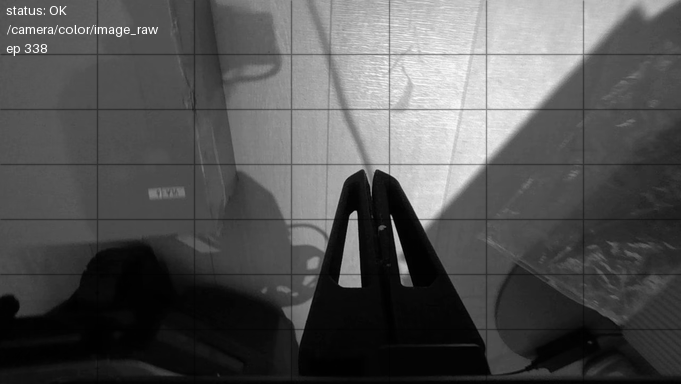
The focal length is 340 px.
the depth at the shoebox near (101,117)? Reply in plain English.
From where the picture was taken, the shoebox near (101,117) is about 0.356 m away.

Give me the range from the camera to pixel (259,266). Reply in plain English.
Pixel (259,266) has a depth from the camera of 0.600 m.

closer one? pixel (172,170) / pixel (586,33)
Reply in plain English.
Of pixel (586,33) and pixel (172,170), the one nearer the lens is pixel (172,170).

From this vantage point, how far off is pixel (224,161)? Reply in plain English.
Pixel (224,161) sits 0.465 m from the camera.

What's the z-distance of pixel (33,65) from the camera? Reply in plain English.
The distance from the camera to pixel (33,65) is 0.332 m.

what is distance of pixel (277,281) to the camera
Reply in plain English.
Pixel (277,281) sits 0.616 m from the camera.

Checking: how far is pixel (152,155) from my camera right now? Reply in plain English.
In camera coordinates, pixel (152,155) has a depth of 0.373 m.

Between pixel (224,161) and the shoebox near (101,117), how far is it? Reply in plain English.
As the crow flies, the shoebox near (101,117) to pixel (224,161) is 0.148 m.

